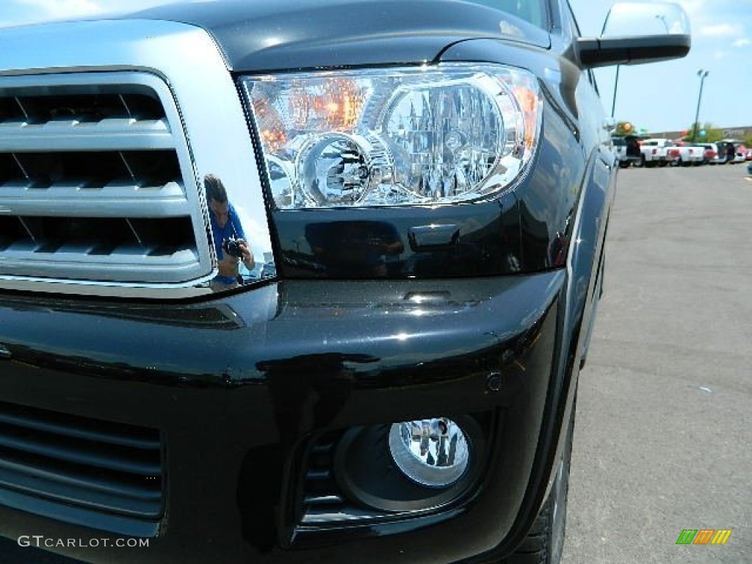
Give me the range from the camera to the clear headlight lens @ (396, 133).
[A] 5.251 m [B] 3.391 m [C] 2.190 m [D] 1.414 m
D
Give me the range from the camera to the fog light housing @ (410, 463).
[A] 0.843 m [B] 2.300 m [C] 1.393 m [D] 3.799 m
C
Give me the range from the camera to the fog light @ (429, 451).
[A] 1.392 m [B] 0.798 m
A
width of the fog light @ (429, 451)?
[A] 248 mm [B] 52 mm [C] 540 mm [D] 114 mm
D
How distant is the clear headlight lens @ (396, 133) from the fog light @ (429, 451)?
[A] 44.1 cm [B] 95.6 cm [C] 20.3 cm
A
